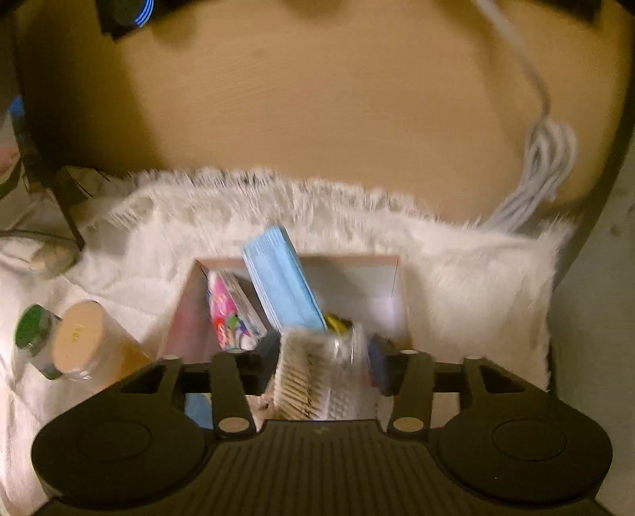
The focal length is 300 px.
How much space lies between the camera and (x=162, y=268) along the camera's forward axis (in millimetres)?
335

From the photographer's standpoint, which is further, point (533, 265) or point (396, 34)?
point (533, 265)

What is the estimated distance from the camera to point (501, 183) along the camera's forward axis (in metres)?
0.250

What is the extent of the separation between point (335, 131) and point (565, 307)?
0.901ft

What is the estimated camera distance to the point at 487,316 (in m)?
0.253

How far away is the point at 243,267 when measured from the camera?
0.272 m

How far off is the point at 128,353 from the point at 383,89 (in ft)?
1.092

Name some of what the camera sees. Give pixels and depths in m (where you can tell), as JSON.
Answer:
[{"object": "open pink-and-white box", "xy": [364, 287], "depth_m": 0.283}, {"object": "beige-lidded jar", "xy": [79, 337], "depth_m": 0.175}, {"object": "coiled white cable", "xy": [547, 158]}, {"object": "wooden desk", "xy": [317, 99], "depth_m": 0.247}, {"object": "white fur mat", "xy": [476, 278], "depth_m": 0.270}, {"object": "colourful packet", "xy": [230, 313], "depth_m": 0.236}]

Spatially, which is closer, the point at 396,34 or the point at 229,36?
the point at 396,34

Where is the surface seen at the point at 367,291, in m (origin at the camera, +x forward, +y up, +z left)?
(0.285, -0.019, -0.044)

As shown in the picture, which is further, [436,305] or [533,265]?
[436,305]

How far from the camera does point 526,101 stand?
7.11 inches

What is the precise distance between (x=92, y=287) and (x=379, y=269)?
411 mm

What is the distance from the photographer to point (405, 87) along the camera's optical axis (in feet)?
0.708

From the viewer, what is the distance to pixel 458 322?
0.262 metres

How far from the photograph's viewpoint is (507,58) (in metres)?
0.160

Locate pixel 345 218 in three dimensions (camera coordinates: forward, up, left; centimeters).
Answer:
(29.3, 5.4, -2.3)

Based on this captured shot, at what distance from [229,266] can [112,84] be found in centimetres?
31.2
